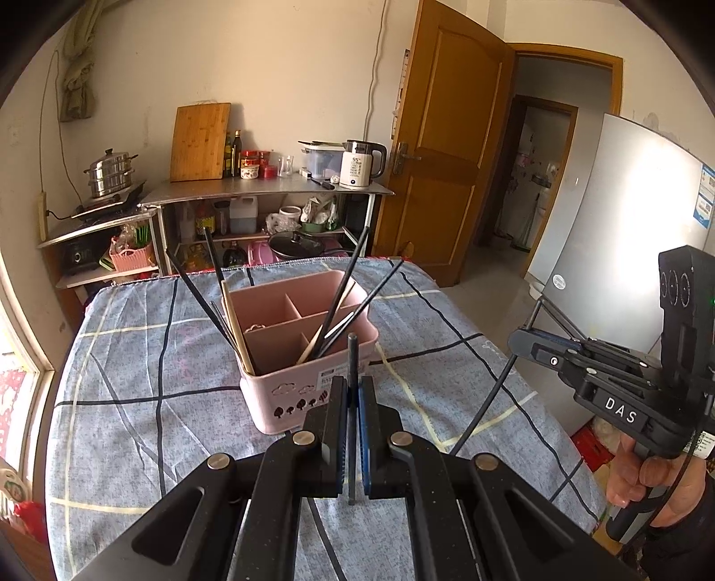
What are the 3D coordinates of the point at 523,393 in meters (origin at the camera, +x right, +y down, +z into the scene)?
(0.279, 0.133, 0.377)

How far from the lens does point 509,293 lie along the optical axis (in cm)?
221.5

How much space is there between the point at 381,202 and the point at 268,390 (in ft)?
4.487

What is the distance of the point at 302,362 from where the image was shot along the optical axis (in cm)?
26.8

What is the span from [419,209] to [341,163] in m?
0.580

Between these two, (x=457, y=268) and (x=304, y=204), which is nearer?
(x=304, y=204)

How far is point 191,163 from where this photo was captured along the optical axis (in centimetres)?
111.4

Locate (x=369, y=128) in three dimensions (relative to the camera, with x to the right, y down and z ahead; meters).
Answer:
(0.094, -1.144, 1.422)

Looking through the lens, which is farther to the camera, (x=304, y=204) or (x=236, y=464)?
(x=304, y=204)

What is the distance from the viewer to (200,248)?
54.20 inches

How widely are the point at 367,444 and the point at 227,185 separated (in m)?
1.356

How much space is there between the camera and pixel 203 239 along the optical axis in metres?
1.329

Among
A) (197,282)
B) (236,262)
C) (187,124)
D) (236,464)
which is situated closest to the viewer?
(236,464)

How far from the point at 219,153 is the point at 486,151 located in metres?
1.597

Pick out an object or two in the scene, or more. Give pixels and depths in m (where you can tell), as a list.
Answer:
- fridge [625, 224]
- table cloth [134, 425]: 0.243 m
- pink divided utensil holder [308, 358]: 0.267 m
- wooden door [442, 157]: 1.340 m
- metal shelf [268, 188]: 1.106 m
- black chopstick [351, 358]

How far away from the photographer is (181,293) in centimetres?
45.7

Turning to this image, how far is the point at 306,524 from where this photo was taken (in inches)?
8.36

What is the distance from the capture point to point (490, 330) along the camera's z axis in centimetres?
172.4
